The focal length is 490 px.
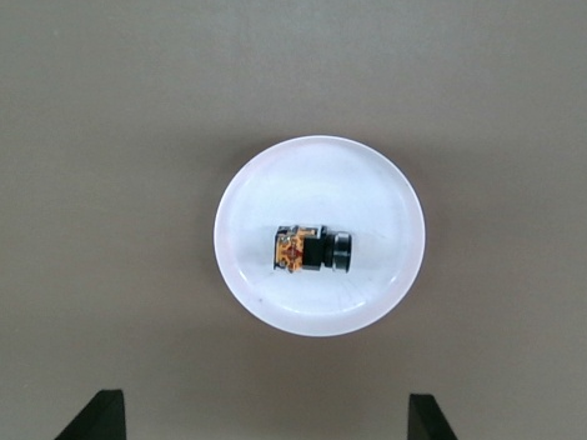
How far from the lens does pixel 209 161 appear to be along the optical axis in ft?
1.401

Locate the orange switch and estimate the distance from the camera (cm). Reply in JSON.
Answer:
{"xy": [309, 250], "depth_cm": 41.1}

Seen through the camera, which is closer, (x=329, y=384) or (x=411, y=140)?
(x=411, y=140)

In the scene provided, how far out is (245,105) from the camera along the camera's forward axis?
413 millimetres

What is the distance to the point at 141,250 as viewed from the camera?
450 mm

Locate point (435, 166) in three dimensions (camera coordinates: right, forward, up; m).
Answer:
(0.123, 0.418, 0.046)

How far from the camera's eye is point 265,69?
0.405 meters

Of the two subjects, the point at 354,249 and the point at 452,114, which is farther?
the point at 354,249

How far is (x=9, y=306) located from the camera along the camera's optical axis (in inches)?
18.52

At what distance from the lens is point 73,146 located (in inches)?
16.88

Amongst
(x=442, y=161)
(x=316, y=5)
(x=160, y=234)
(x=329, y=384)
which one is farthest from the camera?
(x=329, y=384)

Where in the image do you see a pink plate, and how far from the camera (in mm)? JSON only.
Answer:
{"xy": [381, 185], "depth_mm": 419}

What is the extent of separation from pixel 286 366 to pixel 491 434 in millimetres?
220

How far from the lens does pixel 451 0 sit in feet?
1.262

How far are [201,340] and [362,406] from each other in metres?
0.174

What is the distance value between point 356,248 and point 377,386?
14.7cm

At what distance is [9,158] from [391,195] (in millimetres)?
341

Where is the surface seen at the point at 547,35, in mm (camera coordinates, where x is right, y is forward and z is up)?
(206, 387, 149)

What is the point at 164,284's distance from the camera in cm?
45.7
